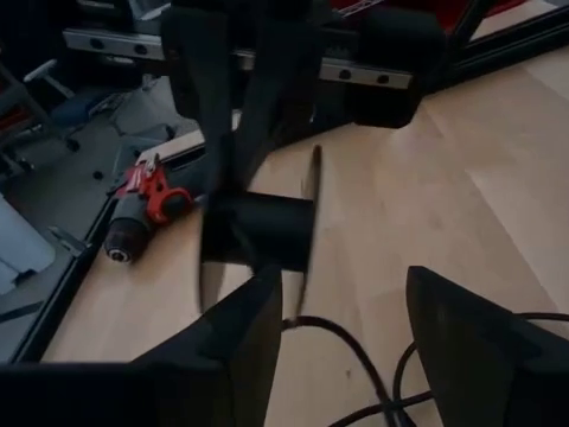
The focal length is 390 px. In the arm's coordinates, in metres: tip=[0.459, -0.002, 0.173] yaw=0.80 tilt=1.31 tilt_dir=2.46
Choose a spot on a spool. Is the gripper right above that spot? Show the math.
Spool: pixel (260, 230)
Spot straight below the gripper: below the picture
Gap right in the picture ≈ -0.027 m
Gap up in the picture ≈ 0.027 m
Picture right, in the arm's axes = (cos(yaw), sin(yaw)) = (cos(0.80), sin(0.80)) = (0.697, 0.717)
Picture up, in the arm's axes = (-sin(yaw), cos(yaw)) = (-0.717, 0.697)
Move = gap right × picture right + gap up × picture up = -0.027 × (0.697, 0.717) + 0.027 × (-0.717, 0.697) = (-0.038, -0.001) m
Goal = tip + move = (0.459, -0.002) + (-0.038, -0.001) = (0.421, -0.003) m
Distance to move = √((-0.038)² + (-0.001)²) = 0.038 m
Lined up (within 0.02 m)? 0.038 ≥ 0.02, so no
